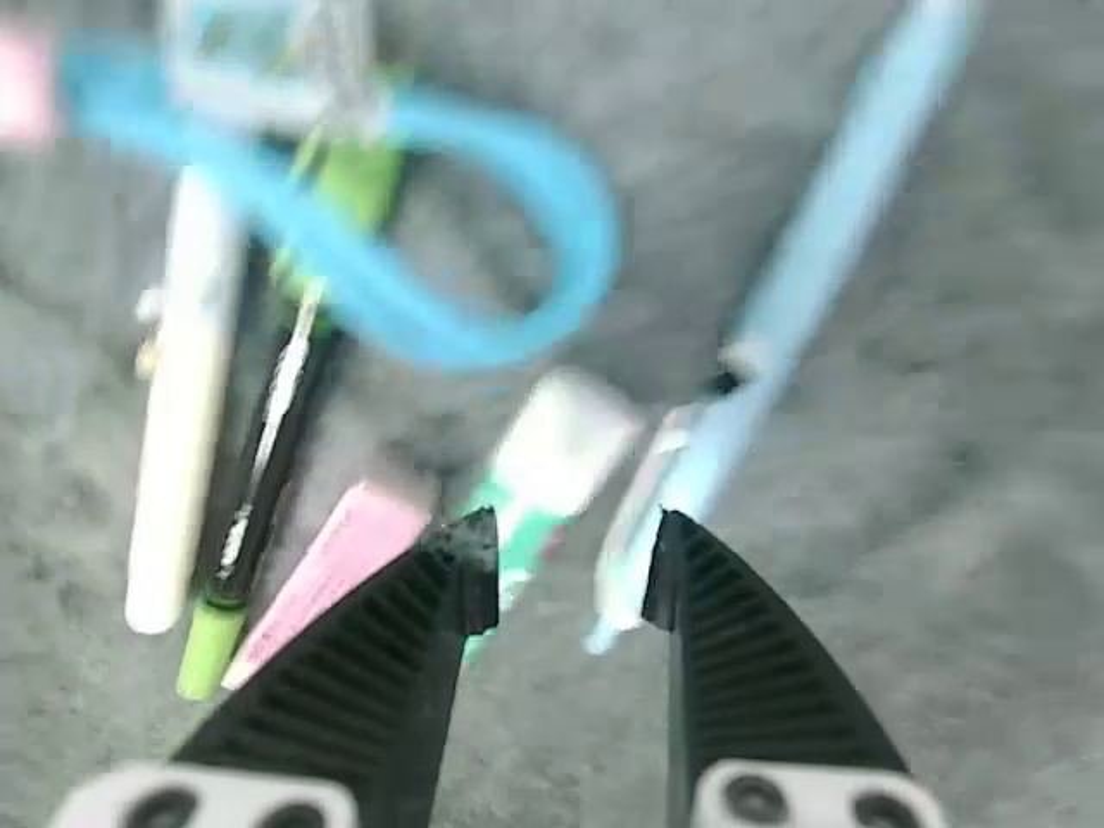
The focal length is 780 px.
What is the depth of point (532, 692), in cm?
18.1
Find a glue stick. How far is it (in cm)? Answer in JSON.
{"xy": [542, 457], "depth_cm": 14.6}
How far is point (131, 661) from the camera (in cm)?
18.0
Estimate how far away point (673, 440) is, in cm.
15.9
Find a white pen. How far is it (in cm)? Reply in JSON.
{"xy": [180, 432], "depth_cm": 14.8}
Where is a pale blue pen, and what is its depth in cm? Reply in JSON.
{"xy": [828, 244], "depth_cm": 14.5}
